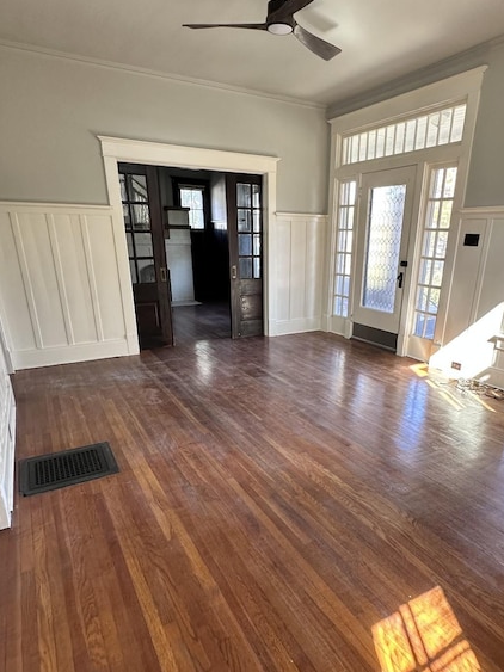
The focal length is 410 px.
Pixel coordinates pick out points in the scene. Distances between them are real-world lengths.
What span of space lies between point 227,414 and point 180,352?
2124 millimetres

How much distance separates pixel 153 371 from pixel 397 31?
13.0 ft

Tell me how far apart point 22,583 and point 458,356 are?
14.0ft

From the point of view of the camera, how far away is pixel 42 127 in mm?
4698

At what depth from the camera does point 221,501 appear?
227 centimetres

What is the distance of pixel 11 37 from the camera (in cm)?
436

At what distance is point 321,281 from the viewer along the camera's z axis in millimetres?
6480

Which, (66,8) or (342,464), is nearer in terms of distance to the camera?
(342,464)

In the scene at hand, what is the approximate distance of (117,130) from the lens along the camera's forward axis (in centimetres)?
499

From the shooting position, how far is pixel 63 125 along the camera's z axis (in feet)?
15.7

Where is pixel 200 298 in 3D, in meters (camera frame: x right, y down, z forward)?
(-1.10, -0.73, 9.38)

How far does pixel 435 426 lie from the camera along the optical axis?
10.3 feet

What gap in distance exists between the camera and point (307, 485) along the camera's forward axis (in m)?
2.40

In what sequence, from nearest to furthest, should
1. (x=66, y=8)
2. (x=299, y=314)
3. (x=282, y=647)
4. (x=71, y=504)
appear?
(x=282, y=647), (x=71, y=504), (x=66, y=8), (x=299, y=314)

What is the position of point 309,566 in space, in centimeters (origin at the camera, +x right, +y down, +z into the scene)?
(28, 109, 177)

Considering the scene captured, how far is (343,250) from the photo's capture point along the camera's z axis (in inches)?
240

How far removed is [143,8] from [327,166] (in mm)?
3149

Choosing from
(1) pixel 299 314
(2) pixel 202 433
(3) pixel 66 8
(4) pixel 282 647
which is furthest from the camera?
(1) pixel 299 314

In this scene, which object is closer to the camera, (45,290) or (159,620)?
(159,620)

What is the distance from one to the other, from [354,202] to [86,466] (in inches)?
189

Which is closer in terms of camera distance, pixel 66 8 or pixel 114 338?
pixel 66 8

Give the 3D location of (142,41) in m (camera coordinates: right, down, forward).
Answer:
(-0.98, -2.69, 4.31)

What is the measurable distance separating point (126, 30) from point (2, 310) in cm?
295
